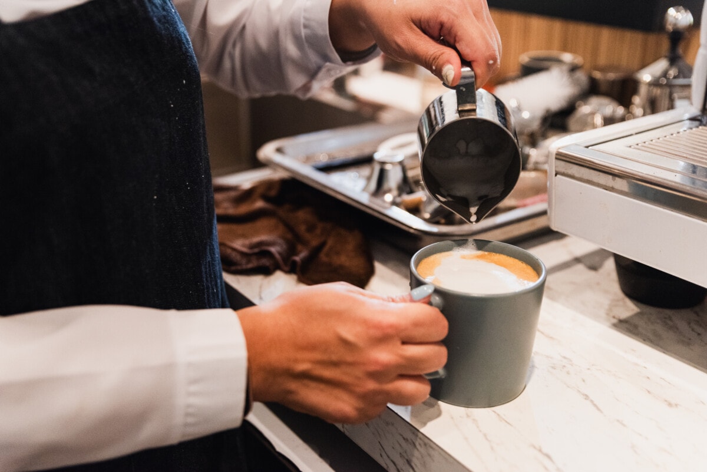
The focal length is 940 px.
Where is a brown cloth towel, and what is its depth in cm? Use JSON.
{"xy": [291, 233], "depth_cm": 83.9}
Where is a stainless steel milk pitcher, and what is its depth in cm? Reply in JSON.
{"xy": [468, 149], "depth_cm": 62.7}
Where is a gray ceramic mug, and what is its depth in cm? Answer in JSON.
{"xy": [485, 333], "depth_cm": 56.6}
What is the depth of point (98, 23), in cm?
56.3
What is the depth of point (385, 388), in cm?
55.2
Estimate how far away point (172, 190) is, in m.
0.60
